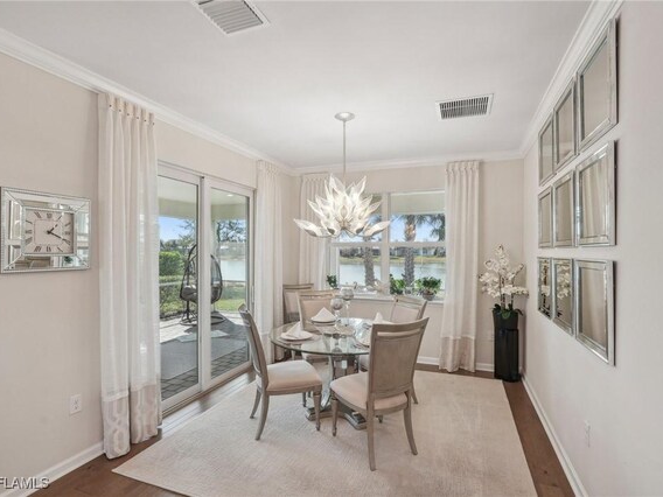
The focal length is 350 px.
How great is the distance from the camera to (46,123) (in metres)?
2.30

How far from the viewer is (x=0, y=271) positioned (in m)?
2.06

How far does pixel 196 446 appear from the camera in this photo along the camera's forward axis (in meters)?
2.67

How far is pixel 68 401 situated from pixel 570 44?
3937mm

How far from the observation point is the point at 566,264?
2297 millimetres

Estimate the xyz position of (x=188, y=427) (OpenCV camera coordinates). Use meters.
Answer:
(-1.19, 1.49, 2.95)

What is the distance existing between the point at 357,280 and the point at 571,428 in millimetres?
3251

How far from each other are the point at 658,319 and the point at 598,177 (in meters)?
0.84

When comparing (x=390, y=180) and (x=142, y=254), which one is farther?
(x=390, y=180)

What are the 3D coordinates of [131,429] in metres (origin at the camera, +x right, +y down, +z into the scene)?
(-1.54, 1.40, 2.74)

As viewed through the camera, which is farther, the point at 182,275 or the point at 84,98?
the point at 182,275

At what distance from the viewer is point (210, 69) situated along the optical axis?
8.01ft

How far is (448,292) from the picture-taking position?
4.38m

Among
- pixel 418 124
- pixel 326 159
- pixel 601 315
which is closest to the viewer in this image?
pixel 601 315

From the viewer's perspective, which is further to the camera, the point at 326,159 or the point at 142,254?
the point at 326,159

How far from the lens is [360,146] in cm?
417

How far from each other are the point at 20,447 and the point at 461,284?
4161mm

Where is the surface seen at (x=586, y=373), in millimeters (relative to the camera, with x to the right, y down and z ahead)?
(1493, 734, 1997)

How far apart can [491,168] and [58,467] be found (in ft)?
16.3

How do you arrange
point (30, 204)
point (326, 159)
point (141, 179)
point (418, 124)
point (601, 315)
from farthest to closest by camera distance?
point (326, 159), point (418, 124), point (141, 179), point (30, 204), point (601, 315)

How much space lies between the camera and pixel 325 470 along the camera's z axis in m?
2.35

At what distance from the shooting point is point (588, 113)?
191 cm

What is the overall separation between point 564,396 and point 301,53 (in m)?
2.91
